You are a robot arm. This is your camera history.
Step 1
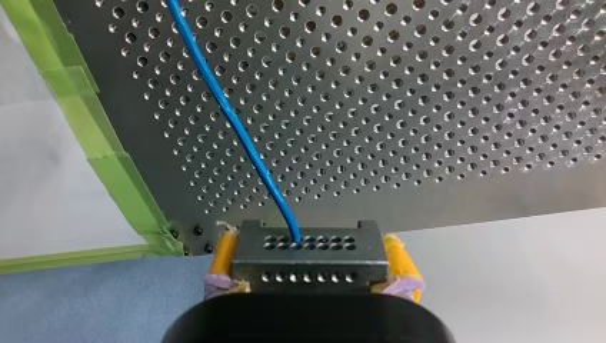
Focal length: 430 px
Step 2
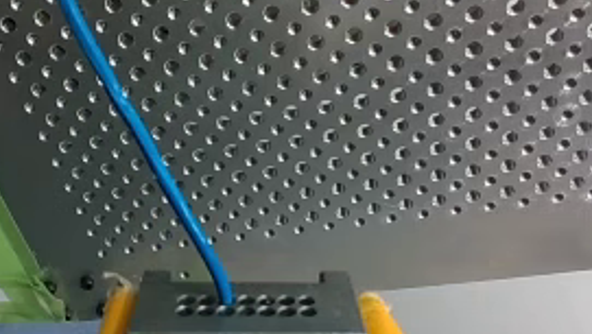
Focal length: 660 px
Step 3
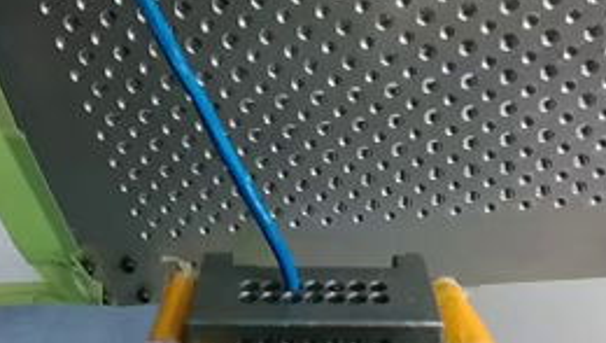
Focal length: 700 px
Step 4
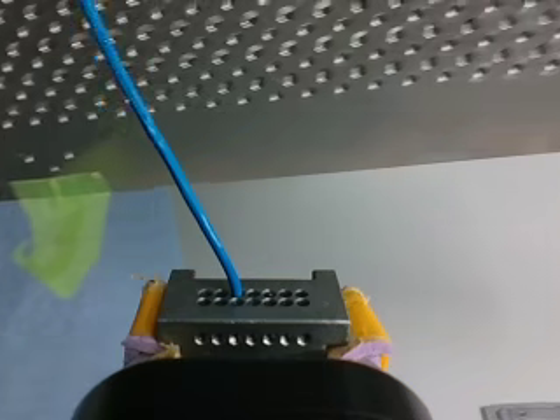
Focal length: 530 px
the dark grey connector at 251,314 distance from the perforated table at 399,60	0.243 meters
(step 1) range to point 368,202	0.442 meters
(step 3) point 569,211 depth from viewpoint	0.421 meters
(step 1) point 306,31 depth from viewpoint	0.330 meters
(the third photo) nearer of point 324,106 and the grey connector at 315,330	the grey connector at 315,330
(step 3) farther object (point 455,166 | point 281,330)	point 455,166
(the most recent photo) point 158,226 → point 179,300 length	0.457 meters
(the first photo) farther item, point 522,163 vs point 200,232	point 200,232
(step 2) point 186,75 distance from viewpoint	0.368 meters
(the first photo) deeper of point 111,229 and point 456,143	point 111,229
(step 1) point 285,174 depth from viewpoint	0.424 meters
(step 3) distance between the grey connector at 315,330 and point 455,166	0.311 meters
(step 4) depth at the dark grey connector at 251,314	0.113 meters
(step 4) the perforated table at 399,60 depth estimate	0.316 meters
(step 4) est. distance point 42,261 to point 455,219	0.465 meters
